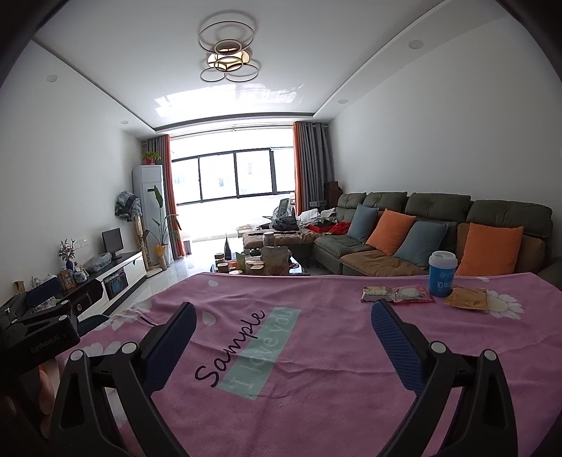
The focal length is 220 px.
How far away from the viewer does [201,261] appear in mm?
3377

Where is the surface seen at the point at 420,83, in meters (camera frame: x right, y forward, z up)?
(1.301, 1.298, 1.517)

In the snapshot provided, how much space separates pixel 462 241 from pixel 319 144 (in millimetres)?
3211

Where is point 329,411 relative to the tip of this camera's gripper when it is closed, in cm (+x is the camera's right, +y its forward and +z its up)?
(4.2, 2.4, -11.9)

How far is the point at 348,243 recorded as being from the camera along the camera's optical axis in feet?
6.780

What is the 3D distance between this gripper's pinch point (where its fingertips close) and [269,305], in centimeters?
24.5

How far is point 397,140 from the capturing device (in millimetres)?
1928

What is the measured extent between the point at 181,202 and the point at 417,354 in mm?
5295

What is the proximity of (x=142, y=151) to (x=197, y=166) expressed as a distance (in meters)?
1.587

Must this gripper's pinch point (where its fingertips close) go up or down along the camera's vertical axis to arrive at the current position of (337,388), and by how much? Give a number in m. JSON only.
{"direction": "down", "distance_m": 0.110}

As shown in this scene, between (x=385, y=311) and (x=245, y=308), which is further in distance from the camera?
(x=245, y=308)

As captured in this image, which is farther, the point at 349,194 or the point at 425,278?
the point at 349,194

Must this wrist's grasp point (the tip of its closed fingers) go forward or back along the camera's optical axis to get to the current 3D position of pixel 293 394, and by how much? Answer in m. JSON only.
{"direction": "forward", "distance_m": 0.048}

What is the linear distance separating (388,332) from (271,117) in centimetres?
382.3

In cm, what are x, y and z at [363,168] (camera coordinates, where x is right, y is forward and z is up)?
(111.8, 272.9, 103.9)

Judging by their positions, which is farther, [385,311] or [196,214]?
[196,214]

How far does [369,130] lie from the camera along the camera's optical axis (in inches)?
94.39

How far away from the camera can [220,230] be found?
15.698 ft

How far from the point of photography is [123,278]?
1.912 meters

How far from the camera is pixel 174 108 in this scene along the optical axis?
233.1cm

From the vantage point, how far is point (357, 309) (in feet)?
1.053

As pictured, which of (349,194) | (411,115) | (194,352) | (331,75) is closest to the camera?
(194,352)

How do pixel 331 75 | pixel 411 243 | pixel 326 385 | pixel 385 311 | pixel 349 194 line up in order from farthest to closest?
pixel 349 194 → pixel 331 75 → pixel 411 243 → pixel 326 385 → pixel 385 311

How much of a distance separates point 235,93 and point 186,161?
2.720 metres

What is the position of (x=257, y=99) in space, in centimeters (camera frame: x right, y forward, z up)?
(-36.4, 258.2, 206.1)

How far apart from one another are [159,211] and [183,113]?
5.241ft

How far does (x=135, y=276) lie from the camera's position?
222.2 centimetres
